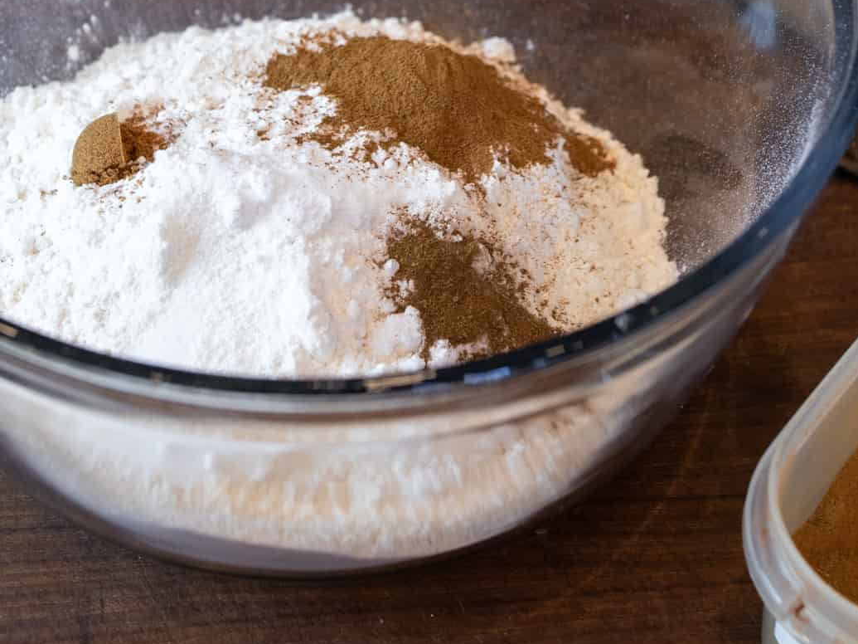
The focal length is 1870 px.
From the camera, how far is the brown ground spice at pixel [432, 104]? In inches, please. 18.1 in
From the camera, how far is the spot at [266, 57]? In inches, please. 19.3 in
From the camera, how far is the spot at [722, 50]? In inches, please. 19.5 in
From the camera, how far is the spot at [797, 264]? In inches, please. 19.5 in
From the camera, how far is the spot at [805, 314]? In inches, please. 19.1 in
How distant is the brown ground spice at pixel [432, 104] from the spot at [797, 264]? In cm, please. 11.0 cm
